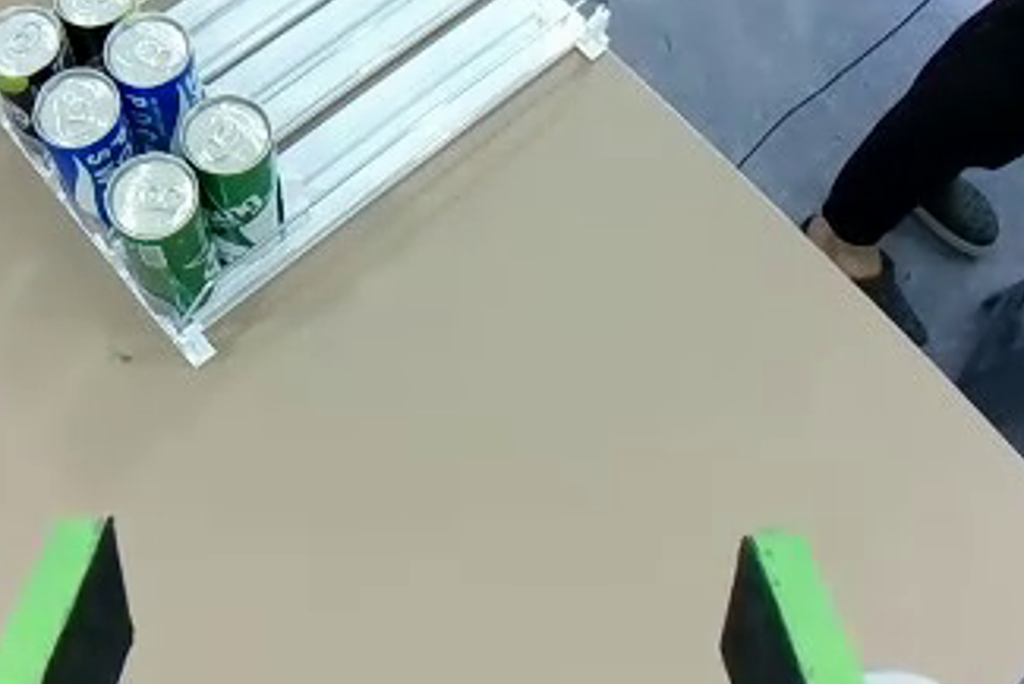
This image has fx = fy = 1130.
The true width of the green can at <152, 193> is 4.8cm.
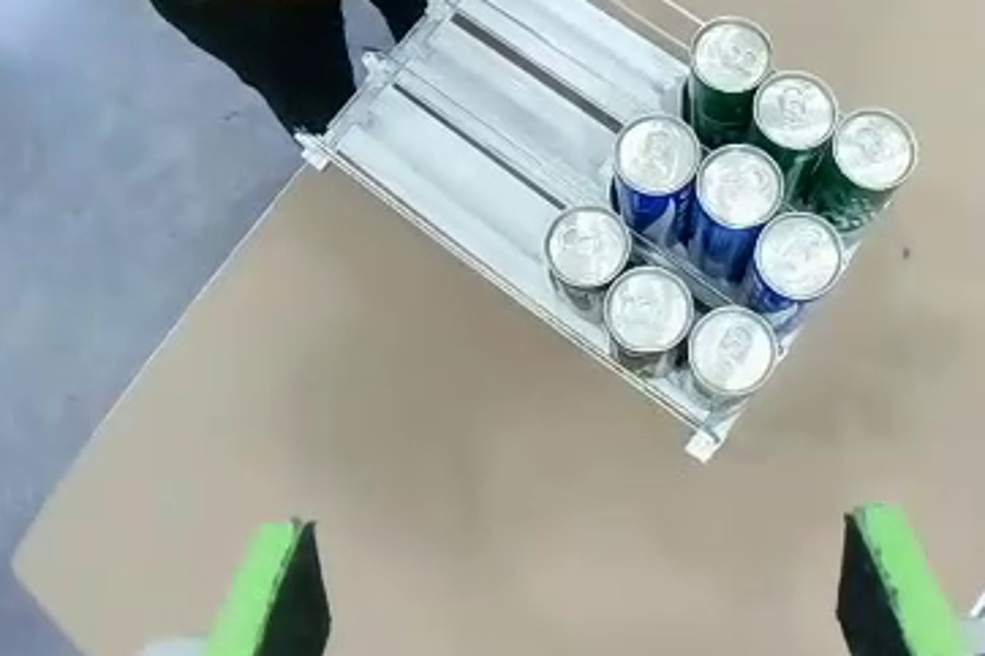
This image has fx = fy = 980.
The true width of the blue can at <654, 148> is 4.8cm.
